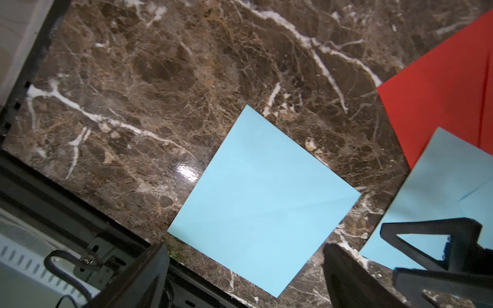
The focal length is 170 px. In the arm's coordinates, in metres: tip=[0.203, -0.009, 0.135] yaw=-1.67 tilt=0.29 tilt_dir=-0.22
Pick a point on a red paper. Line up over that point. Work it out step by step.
Red paper: pixel (440, 93)
Going straight down, the gripper lands at: (241, 176)
Error right in the image ~ 0.241 m
Error up in the image ~ 0.093 m
Image right, in the arm's axes = (cos(yaw), sin(yaw)) = (cos(-1.67), sin(-1.67)) = (-0.099, -0.995)
Image up, in the arm's axes = (-sin(yaw), cos(yaw)) = (0.995, -0.099)
Move = error right * image right + error up * image up = 0.241 * (-0.099, -0.995) + 0.093 * (0.995, -0.099) = (0.069, -0.249) m
Goal = tip + move = (0.203, -0.009) + (0.069, -0.249) = (0.272, -0.258) m
Distance to move = sqrt(0.069**2 + (-0.249)**2) = 0.258 m
Lined up before moving (within 0.02 m)? 0.258 >= 0.02, so no
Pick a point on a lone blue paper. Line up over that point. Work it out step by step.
Lone blue paper: pixel (264, 197)
Going straight down, the gripper lands at: (241, 176)
Error right in the image ~ 0.030 m
Error up in the image ~ -0.027 m
Image right, in the arm's axes = (cos(yaw), sin(yaw)) = (cos(-1.67), sin(-1.67)) = (-0.099, -0.995)
Image up, in the arm's axes = (-sin(yaw), cos(yaw)) = (0.995, -0.099)
Move = error right * image right + error up * image up = 0.030 * (-0.099, -0.995) + (-0.027) * (0.995, -0.099) = (-0.030, -0.027) m
Goal = tip + move = (0.203, -0.009) + (-0.030, -0.027) = (0.173, -0.036) m
Distance to move = sqrt((-0.030)**2 + (-0.027)**2) = 0.040 m
Lined up before moving (within 0.02 m)? 0.040 >= 0.02, so no
